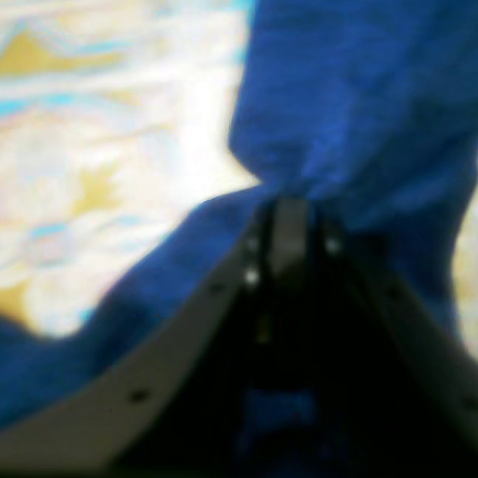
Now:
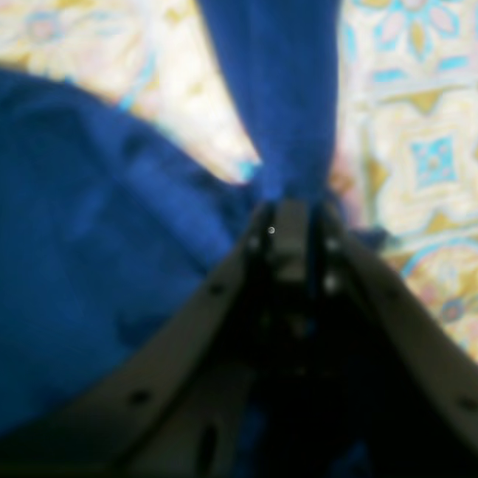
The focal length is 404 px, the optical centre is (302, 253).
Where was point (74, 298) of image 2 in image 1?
out of view
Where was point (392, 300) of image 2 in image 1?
on the gripper
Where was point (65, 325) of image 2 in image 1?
out of view
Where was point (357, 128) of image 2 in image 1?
hidden
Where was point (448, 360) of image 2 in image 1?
on the gripper
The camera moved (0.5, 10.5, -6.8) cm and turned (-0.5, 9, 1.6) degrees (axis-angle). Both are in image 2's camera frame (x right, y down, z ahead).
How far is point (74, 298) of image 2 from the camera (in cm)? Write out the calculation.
Match in image 1: out of view, so can't triangulate
Estimated depth ≈ 16.8 cm
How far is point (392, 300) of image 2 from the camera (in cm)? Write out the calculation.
Match in image 1: it moves with the camera, so can't triangulate
Estimated depth ≈ 8.0 cm
